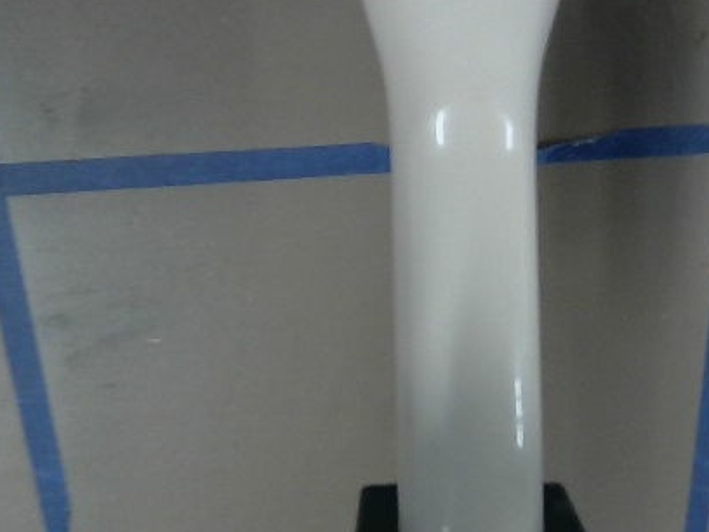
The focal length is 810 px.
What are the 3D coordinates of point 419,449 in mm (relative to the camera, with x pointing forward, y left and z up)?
(127, -10, -29)

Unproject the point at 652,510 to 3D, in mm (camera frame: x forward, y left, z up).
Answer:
(311, -116, -95)

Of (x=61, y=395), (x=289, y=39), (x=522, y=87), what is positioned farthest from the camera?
(x=61, y=395)

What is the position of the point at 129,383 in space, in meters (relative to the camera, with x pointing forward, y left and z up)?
(0.272, 0.074, -0.039)

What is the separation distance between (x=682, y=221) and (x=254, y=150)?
144 millimetres

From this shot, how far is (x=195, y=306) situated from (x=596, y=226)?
0.13 metres

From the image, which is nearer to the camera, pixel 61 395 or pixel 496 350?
pixel 496 350

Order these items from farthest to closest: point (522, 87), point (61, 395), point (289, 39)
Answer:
point (61, 395) > point (289, 39) > point (522, 87)

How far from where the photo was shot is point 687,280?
0.903 ft

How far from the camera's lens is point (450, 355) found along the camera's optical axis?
0.12m

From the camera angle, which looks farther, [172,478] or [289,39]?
[172,478]

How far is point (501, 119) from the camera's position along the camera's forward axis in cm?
12.1

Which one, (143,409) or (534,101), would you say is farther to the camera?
(143,409)

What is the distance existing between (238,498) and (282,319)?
72 mm

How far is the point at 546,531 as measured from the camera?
0.14m

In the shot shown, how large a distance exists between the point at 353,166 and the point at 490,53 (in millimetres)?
133

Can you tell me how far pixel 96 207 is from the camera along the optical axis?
249mm

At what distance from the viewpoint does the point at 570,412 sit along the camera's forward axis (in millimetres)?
291

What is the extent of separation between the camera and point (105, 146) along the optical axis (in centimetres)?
24.3

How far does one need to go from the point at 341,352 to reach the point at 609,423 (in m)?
0.10

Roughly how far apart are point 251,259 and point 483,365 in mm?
146

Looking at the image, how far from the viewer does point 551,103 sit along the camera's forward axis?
24.8 centimetres

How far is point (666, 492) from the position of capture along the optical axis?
0.31 m
